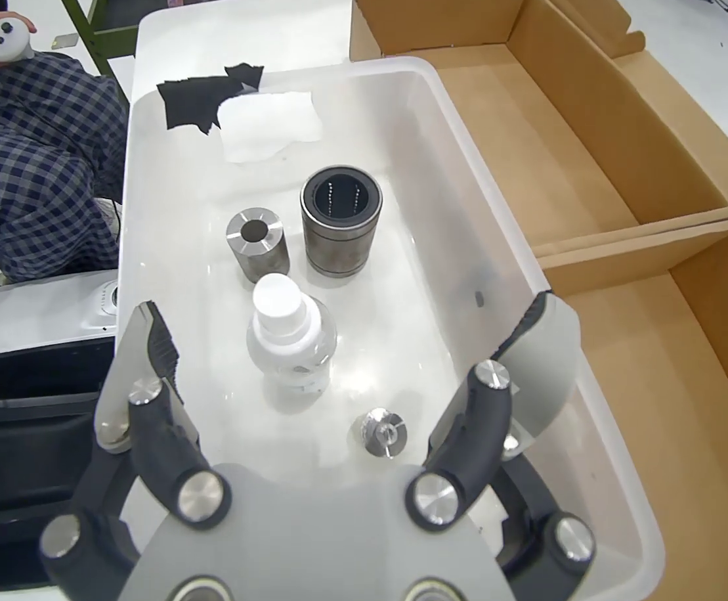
[request] the spot at (400,148) further from lens than the spot at (283,392)
Reply YES or NO.
[reply] YES
[request] the spot at (74,553) further from lens than the spot at (246,198)
Reply YES or NO.
[reply] NO
[request] the spot at (457,370) further from lens than the spot at (558,1)
Reply YES or NO.
[reply] NO
